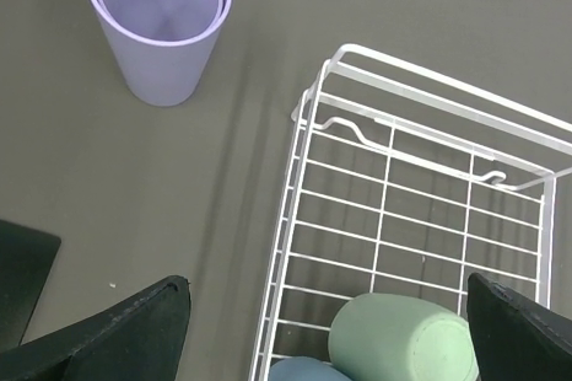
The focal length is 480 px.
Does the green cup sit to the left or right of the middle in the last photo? right
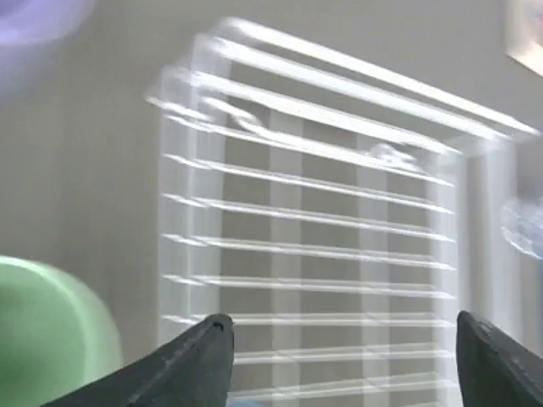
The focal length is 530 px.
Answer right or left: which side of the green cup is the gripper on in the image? right
